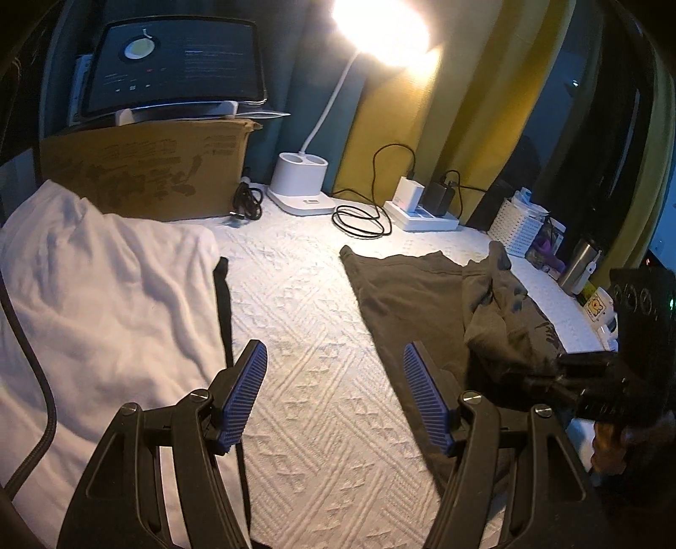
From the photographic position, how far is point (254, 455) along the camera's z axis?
126 millimetres

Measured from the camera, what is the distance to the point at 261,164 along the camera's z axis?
0.40 meters

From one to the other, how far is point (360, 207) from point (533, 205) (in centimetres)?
44.3

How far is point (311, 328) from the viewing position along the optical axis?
8.84 inches

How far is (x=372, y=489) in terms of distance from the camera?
12.7 centimetres

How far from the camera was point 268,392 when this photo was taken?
165 mm

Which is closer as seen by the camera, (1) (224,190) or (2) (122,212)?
(2) (122,212)

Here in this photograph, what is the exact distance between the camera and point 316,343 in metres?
0.21

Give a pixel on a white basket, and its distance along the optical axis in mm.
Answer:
[516,228], 507 mm

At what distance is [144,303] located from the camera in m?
0.16

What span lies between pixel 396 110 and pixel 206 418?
0.46 metres

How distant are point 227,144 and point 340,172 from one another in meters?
0.25

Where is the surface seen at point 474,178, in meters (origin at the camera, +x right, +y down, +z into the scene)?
(0.310, -0.223, 0.490)

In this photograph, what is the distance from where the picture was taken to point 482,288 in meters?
0.29

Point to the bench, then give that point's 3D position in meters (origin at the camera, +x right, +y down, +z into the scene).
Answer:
(304, 304), at (-0.030, 0.025, 0.245)

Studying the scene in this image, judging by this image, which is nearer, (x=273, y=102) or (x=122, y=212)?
(x=122, y=212)

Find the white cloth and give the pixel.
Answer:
(106, 287)

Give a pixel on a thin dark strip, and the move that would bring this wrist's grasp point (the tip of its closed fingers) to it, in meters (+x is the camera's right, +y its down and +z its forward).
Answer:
(224, 304), offset (-0.095, -0.012, 0.076)

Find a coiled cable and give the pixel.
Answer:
(359,219)

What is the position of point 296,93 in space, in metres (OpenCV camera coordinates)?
(-0.060, -0.285, 0.322)

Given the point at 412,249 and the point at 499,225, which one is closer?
the point at 412,249

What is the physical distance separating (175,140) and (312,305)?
0.772 ft

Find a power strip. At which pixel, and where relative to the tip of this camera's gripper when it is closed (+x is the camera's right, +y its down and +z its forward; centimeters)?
(423, 215), offset (17.1, -15.7, 34.6)
